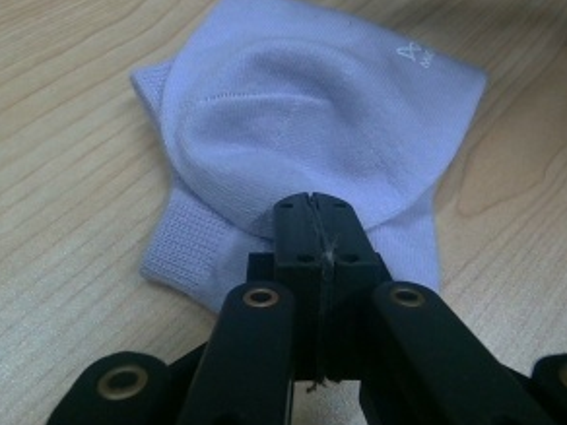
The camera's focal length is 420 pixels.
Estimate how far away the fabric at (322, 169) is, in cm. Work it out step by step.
Physical size: about 7.2 cm
Endpoints: (161, 133), (431, 195)
Apparent size = sqrt((431 - 161)^2 + (195 - 133)^2) = 277 px
Distance from the camera = focal length * physical size / apparent size = 420 * 7.2 / 277 = 10.9 cm
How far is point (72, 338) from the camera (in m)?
0.101
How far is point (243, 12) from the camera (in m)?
0.131
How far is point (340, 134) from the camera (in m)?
0.111
